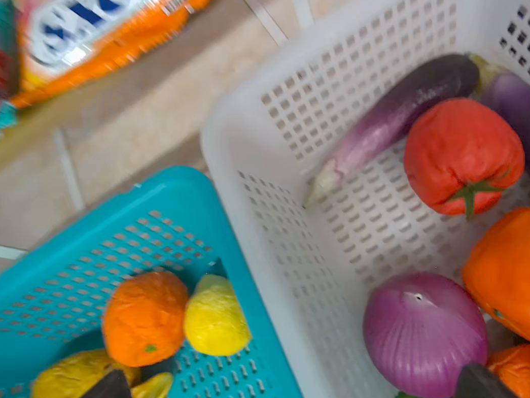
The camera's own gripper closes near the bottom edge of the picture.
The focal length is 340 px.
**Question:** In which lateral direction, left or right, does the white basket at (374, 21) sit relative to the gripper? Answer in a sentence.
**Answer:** From the hand's current position, the white basket at (374, 21) is to the right.

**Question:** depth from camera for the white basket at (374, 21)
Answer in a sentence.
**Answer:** The white basket at (374, 21) is at a depth of 25.3 cm.

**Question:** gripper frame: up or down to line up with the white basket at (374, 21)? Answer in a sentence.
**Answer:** In the end effector's frame, the vertical direction toward the white basket at (374, 21) is up.

